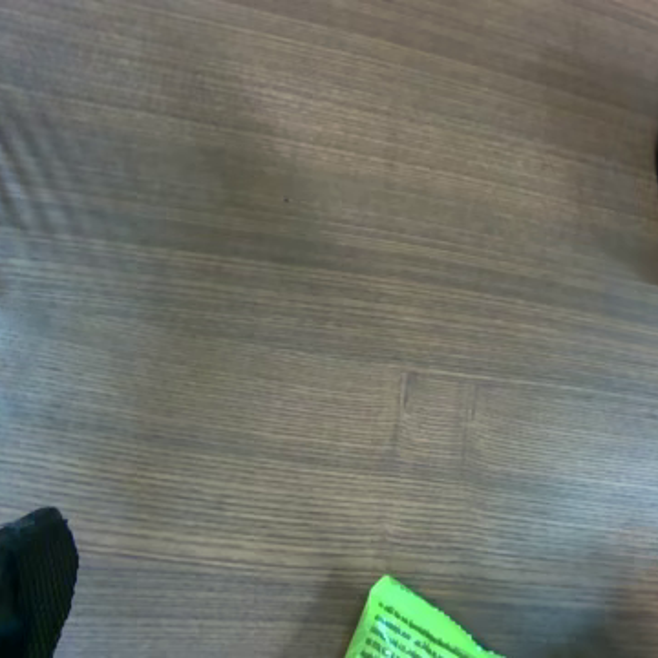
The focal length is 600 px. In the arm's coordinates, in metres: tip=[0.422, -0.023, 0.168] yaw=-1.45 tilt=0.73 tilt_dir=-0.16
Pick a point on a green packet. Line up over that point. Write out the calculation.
Green packet: at (404, 629)
Where the gripper would land: (272, 498)
Error right in the image ≈ 0.056 m
Error up in the image ≈ -0.053 m
Image right, in the arm's axes = (cos(yaw), sin(yaw)) = (cos(-1.45), sin(-1.45)) = (0.121, -0.993)
Image up, in the arm's axes = (-sin(yaw), cos(yaw)) = (0.993, 0.121)
Move = error right × image right + error up × image up = 0.056 × (0.121, -0.993) + (-0.053) × (0.993, 0.121) = (-0.046, -0.062) m
New position = tip + move = (0.422, -0.023) + (-0.046, -0.062) = (0.376, -0.085) m
Length of the move = √((-0.046)² + (-0.062)²) = 0.077 m
Lined up to begin with (within 0.02 m)? 0.077 ≥ 0.02, so no
